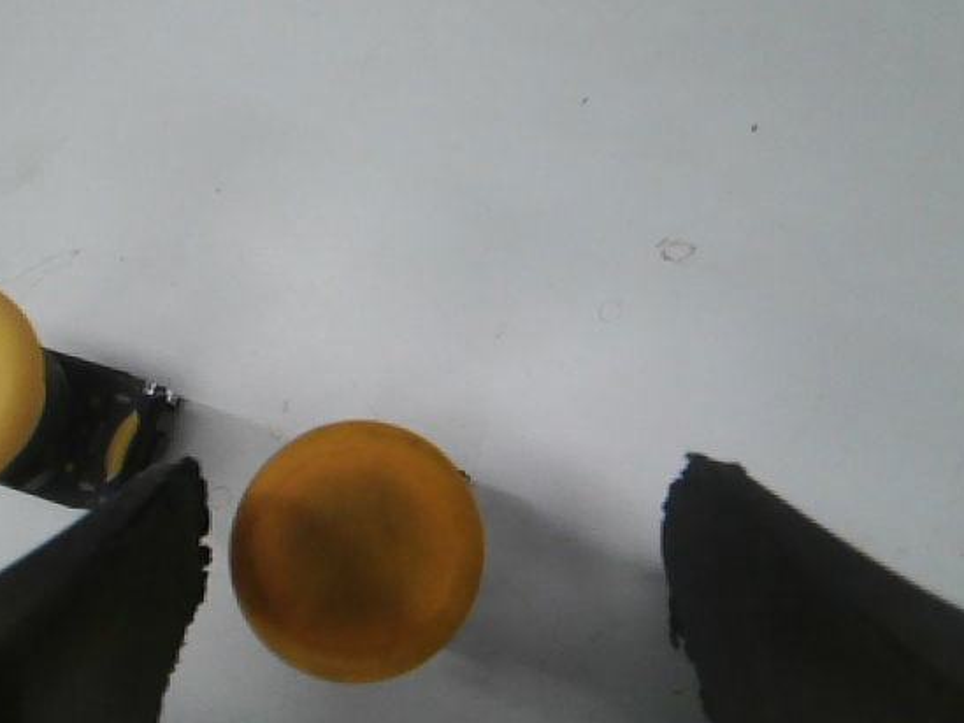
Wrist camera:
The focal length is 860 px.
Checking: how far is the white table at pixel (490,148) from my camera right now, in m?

0.229

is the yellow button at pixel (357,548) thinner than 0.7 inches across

No.

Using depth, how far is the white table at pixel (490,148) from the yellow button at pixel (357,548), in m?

0.130

